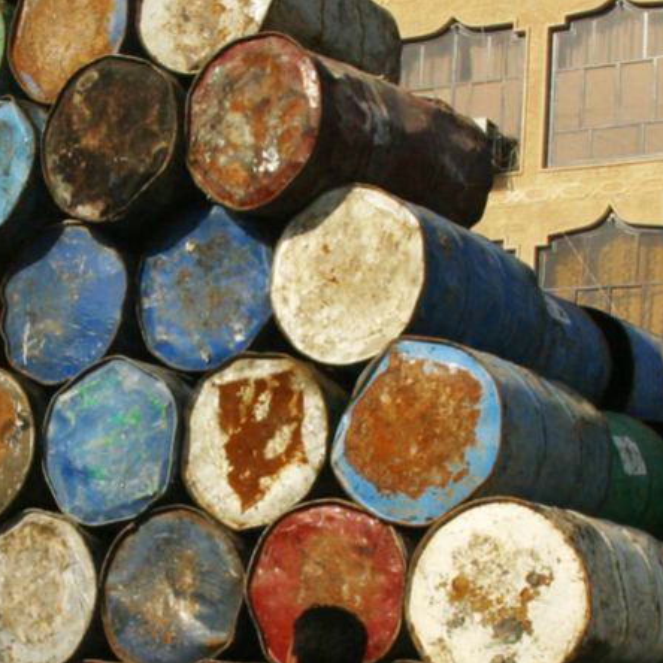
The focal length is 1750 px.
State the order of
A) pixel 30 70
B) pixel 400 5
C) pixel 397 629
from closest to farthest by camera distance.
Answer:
pixel 397 629 < pixel 30 70 < pixel 400 5

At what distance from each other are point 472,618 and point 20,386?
1.94 m

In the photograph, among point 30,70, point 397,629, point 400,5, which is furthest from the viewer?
point 400,5

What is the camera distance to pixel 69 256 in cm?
612

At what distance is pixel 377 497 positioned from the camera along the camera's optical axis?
5.28m

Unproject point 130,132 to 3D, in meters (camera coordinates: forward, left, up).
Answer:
(5.93, 0.67, 0.66)

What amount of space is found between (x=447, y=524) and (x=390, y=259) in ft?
2.84

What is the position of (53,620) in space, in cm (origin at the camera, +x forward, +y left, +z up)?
(584, 94, -97)

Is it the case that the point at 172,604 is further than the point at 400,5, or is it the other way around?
the point at 400,5

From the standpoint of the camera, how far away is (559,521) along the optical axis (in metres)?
5.02

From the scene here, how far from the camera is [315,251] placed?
5598 millimetres

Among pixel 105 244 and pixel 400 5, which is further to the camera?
pixel 400 5

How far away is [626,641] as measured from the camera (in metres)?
5.12

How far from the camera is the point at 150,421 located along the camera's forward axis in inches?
226

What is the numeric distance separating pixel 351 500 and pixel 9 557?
1356 mm

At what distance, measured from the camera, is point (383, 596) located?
5209 millimetres

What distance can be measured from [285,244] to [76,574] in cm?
131

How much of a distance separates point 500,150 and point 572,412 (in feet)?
54.3

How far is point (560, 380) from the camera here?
629cm

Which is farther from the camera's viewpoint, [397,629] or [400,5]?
[400,5]

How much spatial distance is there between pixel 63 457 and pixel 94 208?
2.79 ft

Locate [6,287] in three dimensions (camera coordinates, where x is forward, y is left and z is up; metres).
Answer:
(6.27, 1.16, 0.16)

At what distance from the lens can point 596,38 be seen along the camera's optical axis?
72.2ft
